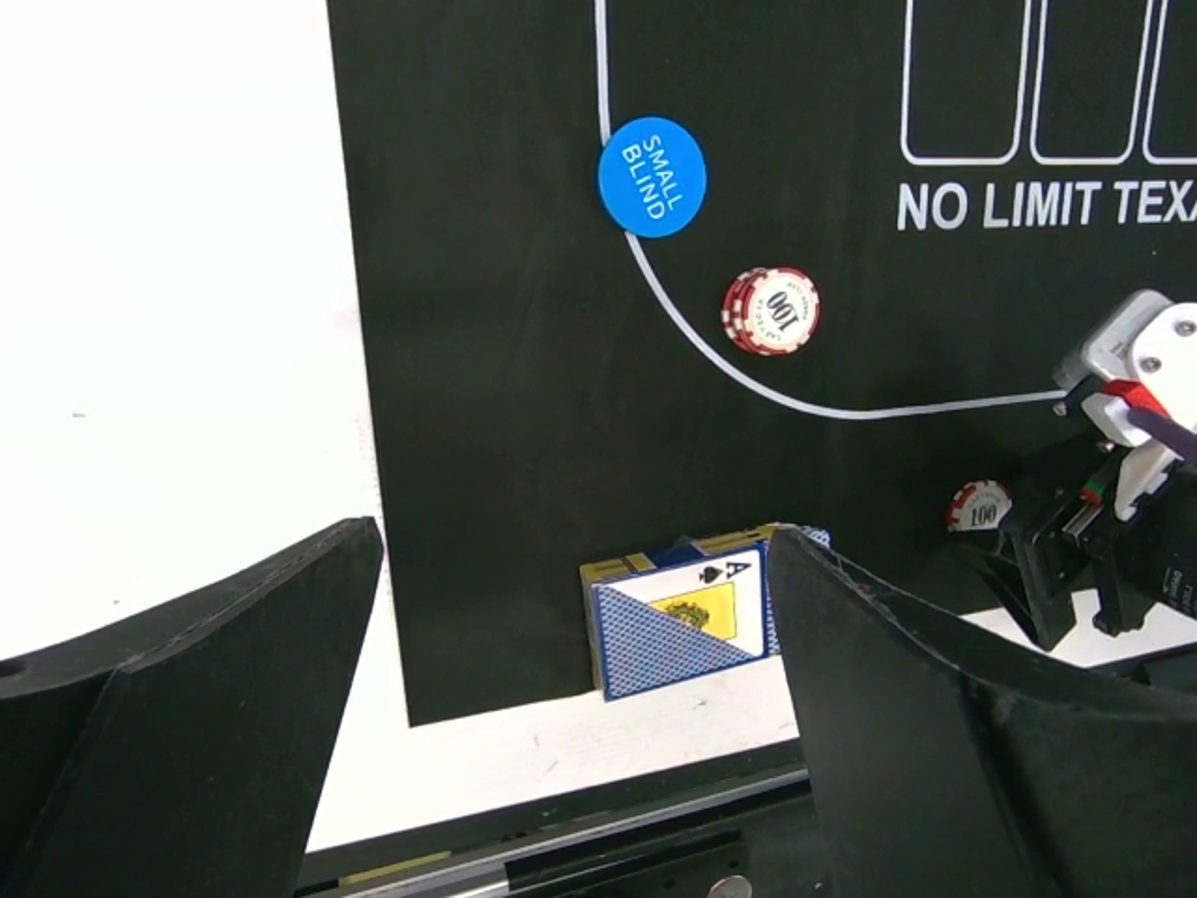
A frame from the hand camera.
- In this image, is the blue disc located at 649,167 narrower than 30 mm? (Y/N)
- N
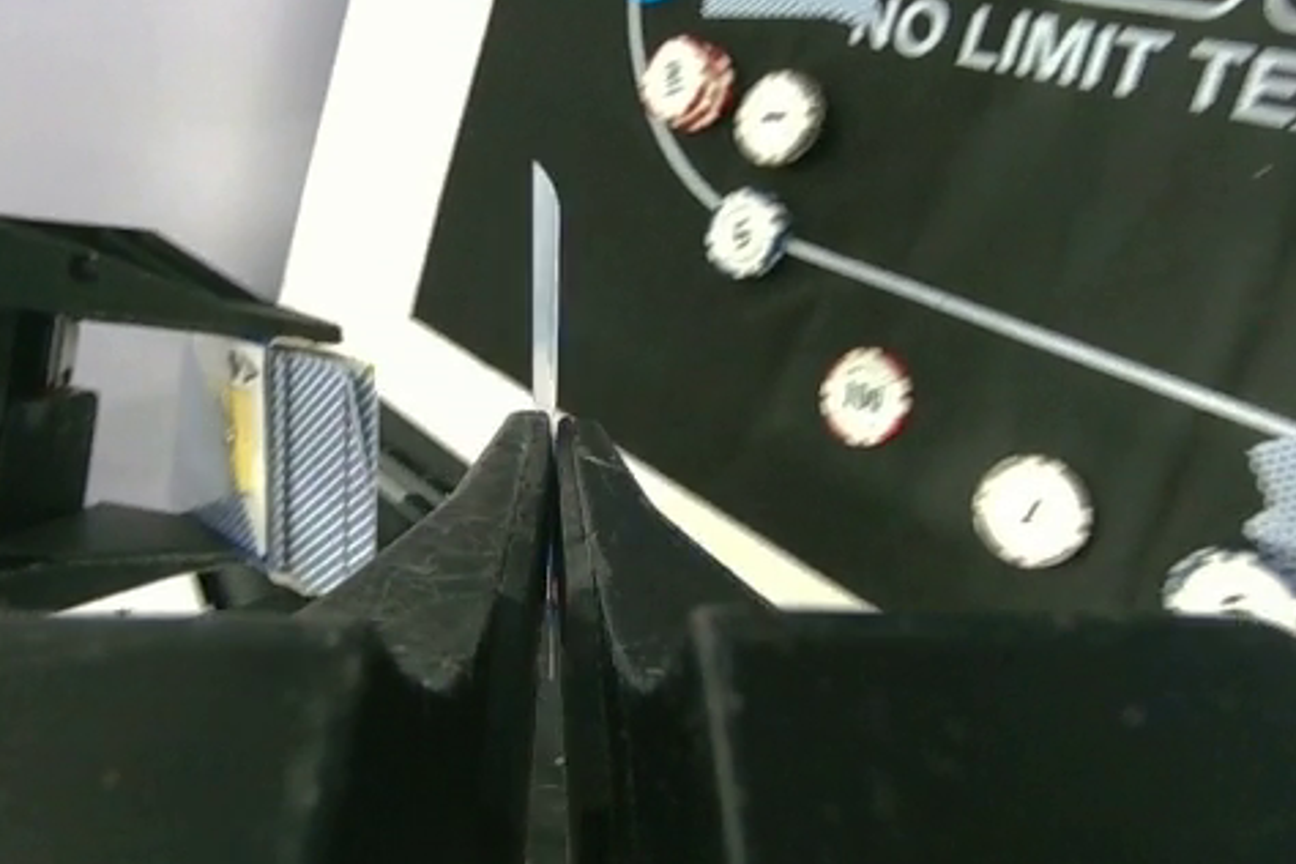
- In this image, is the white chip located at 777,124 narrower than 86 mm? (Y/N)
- Y
